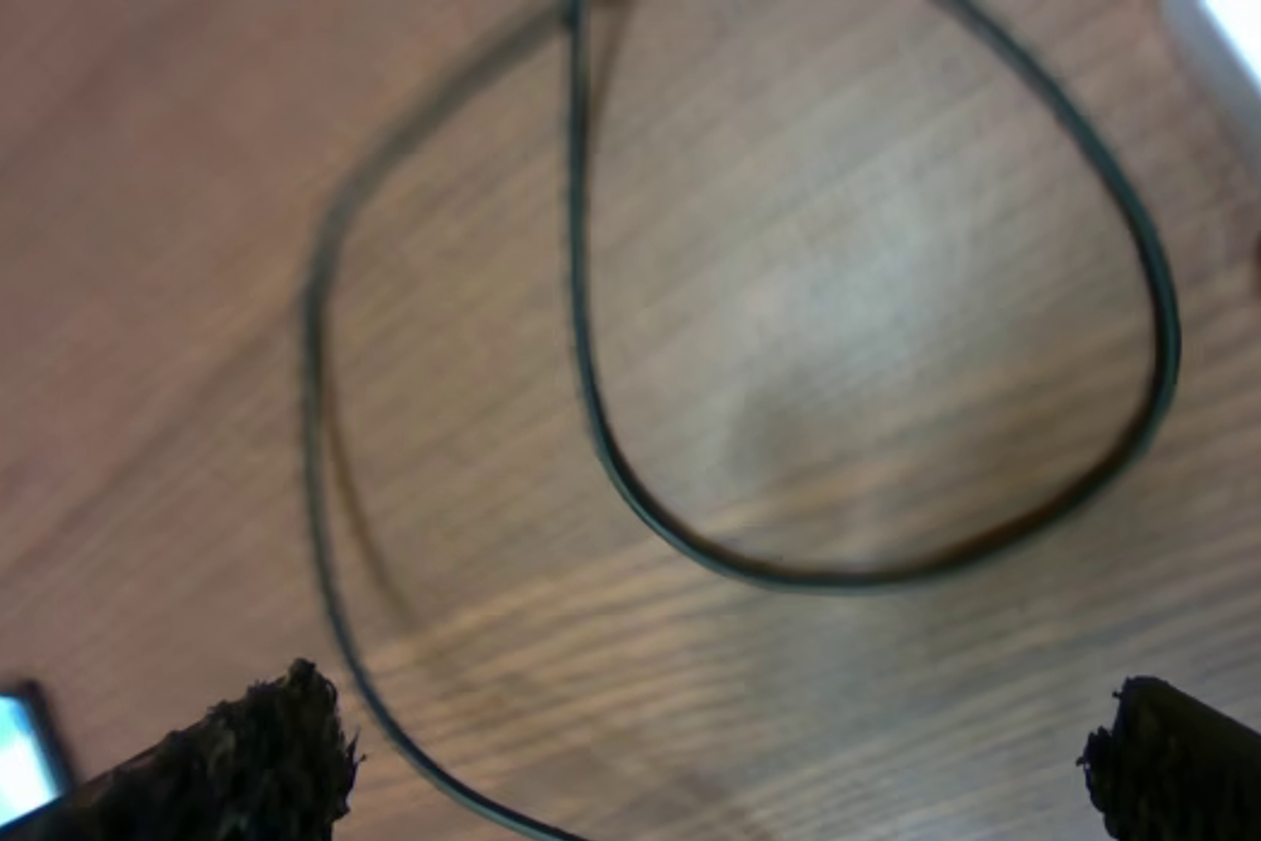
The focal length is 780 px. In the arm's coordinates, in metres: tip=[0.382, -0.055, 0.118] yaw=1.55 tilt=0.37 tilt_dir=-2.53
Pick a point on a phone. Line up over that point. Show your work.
Phone: at (20, 760)
Where the gripper would land: (840, 500)
Error right in the image ≈ -0.308 m
Error up in the image ≈ -0.115 m
Image right, in the arm's axes = (cos(yaw), sin(yaw)) = (cos(1.55), sin(1.55)) = (0.021, 1.000)
Image up, in the arm's axes = (-sin(yaw), cos(yaw)) = (-1.000, 0.021)
Move = error right × image right + error up × image up = -0.308 × (0.021, 1.000) + (-0.115) × (-1.000, 0.021) = (0.109, -0.310) m
Target = tip + move = (0.382, -0.055) + (0.109, -0.310) = (0.491, -0.365) m
Length of the move = √(0.109² + (-0.310)²) = 0.329 m
Lined up to begin with (within 0.02 m)? 0.329 ≥ 0.02, so no
